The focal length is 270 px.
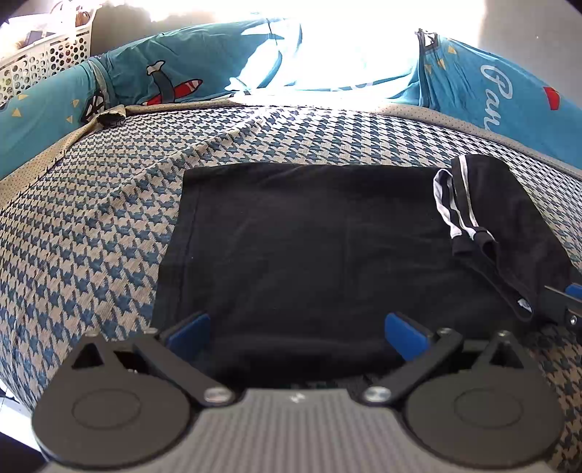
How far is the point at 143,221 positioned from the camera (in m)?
0.224

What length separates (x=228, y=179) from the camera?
242mm

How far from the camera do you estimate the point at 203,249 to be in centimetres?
19.1

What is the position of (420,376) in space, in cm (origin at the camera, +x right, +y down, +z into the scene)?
(3.4, 3.5, 6.4)

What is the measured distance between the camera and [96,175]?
0.922 feet

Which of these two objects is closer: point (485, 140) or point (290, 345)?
point (290, 345)

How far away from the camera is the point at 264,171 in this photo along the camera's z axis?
248 millimetres

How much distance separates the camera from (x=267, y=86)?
438 millimetres

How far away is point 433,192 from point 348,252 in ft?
0.395

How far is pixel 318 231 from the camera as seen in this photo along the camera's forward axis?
208 mm

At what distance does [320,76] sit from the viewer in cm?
41.3

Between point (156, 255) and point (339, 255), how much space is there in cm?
14.1

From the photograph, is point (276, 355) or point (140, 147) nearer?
point (276, 355)

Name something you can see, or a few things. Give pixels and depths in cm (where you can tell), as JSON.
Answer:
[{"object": "white perforated basket", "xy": [43, 61]}, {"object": "houndstooth bed cover", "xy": [91, 226], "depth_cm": 21.4}, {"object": "black garment", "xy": [301, 247], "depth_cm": 19.7}]

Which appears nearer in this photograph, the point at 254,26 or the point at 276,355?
the point at 276,355

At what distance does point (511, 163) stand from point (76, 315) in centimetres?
57.9

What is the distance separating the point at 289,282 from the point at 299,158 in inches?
6.92

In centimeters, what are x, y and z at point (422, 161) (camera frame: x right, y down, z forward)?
(15.6, -11.3, 30.0)
